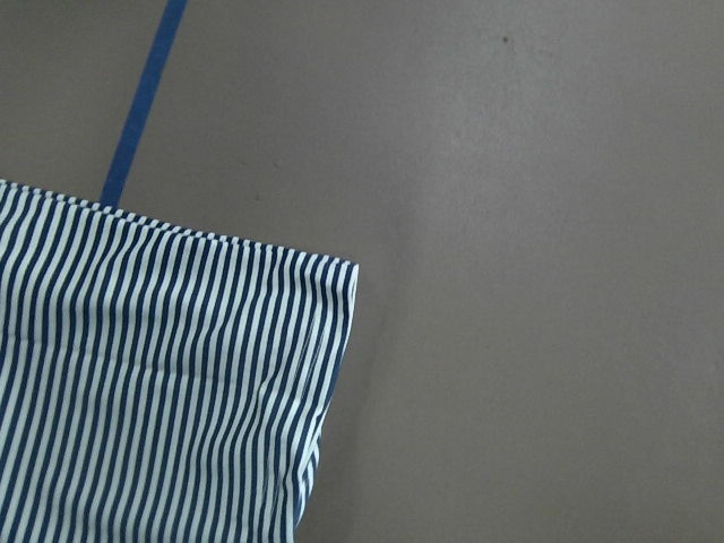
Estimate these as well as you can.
Prompt: Estimate the camera's range to the surface at (x=477, y=311).
(A) 29.6 cm
(B) 58.4 cm
Response: A

Prompt: depth from camera for the surface at (x=284, y=180)
(A) 83.2 cm
(B) 29.0 cm
(C) 140.9 cm
(D) 49.1 cm
Response: B

Prompt: The surface at (x=368, y=317) and the surface at (x=276, y=212): distance?
(A) 78.8 cm
(B) 7.7 cm
(C) 16.7 cm
(D) 36.3 cm
Response: B

Prompt: Estimate the camera's range to the surface at (x=119, y=381).
(A) 26.2 cm
(B) 6.9 cm
(C) 16.8 cm
(D) 10.8 cm
Response: A

